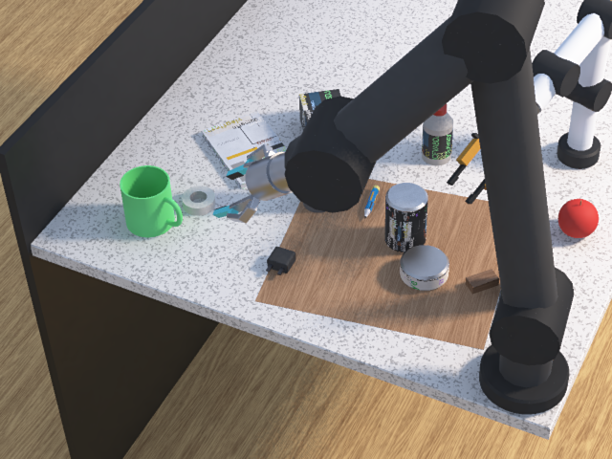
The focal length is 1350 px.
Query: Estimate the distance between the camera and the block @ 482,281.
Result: The camera is separated from the block @ 482,281 by 2.32 meters.
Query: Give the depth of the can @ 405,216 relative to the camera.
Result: The distance between the camera and the can @ 405,216 comes out to 2.33 meters.
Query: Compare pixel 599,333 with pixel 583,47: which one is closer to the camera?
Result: For pixel 599,333 versus pixel 583,47, closer to the camera is pixel 583,47.
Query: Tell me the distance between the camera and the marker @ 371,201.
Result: The depth of the marker @ 371,201 is 2.48 meters.
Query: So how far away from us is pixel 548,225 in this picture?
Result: Seen from the camera, pixel 548,225 lies at a depth of 1.94 meters.
